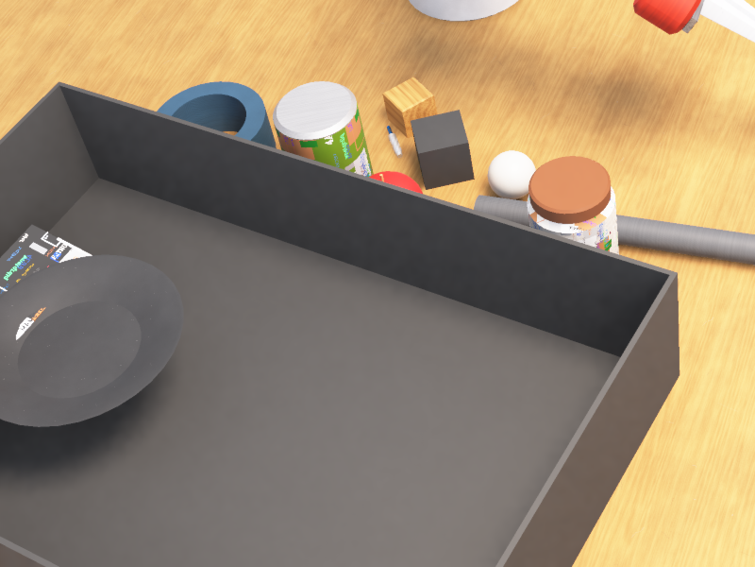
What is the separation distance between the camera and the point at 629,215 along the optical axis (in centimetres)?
125.5

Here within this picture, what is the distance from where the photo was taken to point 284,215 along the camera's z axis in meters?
1.268

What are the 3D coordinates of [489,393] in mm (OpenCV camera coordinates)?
(88, 87, 1149)

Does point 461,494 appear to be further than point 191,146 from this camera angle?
No

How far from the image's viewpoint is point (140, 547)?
1106 millimetres

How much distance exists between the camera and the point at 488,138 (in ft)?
4.428

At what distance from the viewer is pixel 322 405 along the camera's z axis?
1.168m

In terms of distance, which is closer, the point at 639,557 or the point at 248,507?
the point at 639,557

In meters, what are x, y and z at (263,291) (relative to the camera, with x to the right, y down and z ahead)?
(-0.099, 0.007, 1.263)

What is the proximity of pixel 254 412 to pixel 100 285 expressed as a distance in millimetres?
169

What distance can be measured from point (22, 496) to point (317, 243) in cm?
32.9

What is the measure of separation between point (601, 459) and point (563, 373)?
13.8 cm

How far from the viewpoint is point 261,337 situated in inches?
48.34

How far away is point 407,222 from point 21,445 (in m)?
0.366

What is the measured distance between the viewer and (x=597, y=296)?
1.110m

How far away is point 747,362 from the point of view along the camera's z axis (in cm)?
113.1

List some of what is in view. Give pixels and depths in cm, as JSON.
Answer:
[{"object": "block", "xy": [443, 149], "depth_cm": 128.5}, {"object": "plate", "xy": [85, 338], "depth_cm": 117.6}]

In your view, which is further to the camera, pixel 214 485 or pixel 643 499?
pixel 214 485
